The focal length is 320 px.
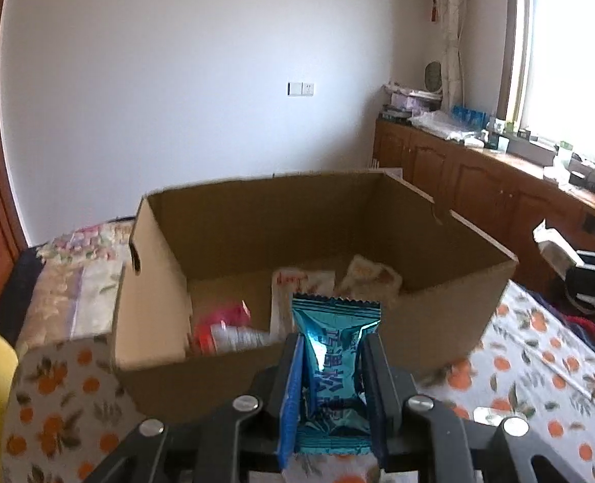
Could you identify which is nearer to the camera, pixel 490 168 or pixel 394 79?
pixel 490 168

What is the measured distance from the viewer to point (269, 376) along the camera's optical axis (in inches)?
3.72

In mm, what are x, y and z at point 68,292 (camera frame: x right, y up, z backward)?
(-639, -124, -691)

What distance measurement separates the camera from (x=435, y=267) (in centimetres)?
32.5

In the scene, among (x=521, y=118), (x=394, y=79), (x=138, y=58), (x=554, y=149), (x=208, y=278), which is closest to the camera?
(x=208, y=278)

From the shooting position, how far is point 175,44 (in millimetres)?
1434

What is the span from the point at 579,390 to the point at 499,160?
1360 millimetres

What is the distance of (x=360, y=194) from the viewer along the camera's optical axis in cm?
40.7

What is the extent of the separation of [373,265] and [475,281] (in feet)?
0.639

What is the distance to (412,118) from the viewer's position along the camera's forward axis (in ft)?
5.831

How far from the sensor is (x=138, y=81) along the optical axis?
4.778 feet

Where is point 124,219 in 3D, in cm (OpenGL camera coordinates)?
(-69.3, 9.8, -112.0)

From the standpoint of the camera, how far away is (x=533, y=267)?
1.162 metres

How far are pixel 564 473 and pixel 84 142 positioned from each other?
6.771ft

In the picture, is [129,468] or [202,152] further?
[202,152]

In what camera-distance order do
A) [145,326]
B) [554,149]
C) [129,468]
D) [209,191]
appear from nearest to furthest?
[129,468], [145,326], [209,191], [554,149]

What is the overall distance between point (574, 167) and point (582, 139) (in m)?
0.271

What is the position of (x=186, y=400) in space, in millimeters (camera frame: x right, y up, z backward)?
(-67, -90, -157)

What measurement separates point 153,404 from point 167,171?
73.37 inches

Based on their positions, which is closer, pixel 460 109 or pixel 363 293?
pixel 363 293

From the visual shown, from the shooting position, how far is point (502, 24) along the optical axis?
1.278 meters

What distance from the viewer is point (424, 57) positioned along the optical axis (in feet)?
6.501

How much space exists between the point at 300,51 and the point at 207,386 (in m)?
2.014
